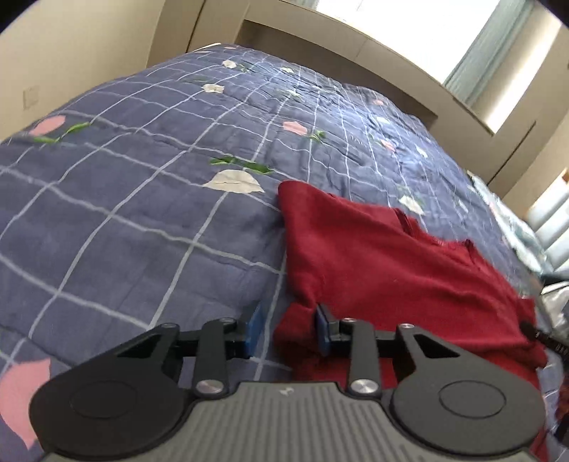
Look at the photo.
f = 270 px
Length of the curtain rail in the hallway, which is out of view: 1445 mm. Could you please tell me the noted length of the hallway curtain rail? 1445 mm
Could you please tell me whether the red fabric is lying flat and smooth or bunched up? The red fabric is bunched up, with loose folds and creases.
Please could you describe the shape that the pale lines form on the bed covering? The pale lines cross to form a grid of roughly square shapes.
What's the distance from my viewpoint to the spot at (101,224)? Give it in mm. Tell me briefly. Roughly 148mm.
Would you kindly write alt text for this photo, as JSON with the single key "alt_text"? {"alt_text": "A piece of red fabric on a dark patterned bedspread, with black gripper fingers in the foreground."}
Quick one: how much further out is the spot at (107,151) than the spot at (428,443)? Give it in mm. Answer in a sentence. My estimate is 152mm.
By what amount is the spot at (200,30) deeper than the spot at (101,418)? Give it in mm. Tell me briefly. Estimated 1058mm.
